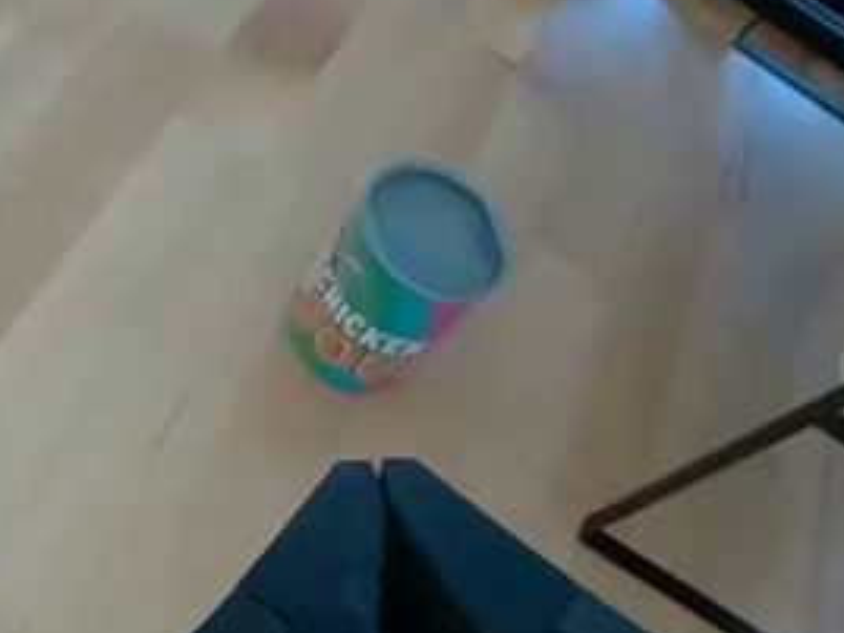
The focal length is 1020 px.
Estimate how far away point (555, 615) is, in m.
0.070
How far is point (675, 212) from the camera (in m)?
0.586
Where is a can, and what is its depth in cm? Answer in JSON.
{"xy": [414, 266], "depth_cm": 39.4}
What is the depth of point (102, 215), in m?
0.449
